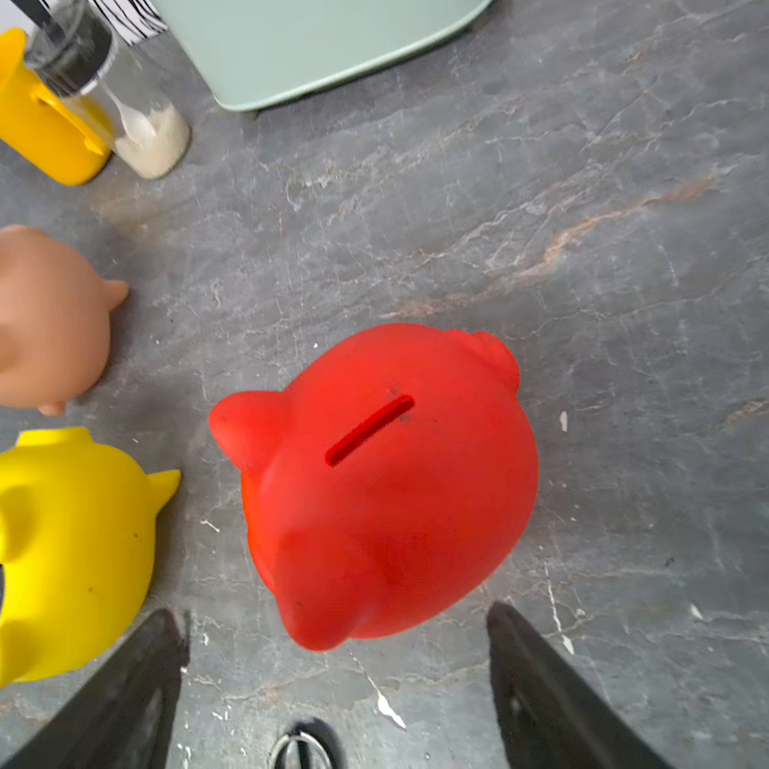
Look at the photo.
Input: To push the red piggy bank near 385,460 toward the yellow piggy bank near 34,540, which side of the red piggy bank near 385,460 does my hand go on, left or right, from the camera's view?
Output: right
Input: Seen from the wrist camera, should the robot steer its gripper left or right to retreat from the yellow piggy bank near 34,540?
Output: right
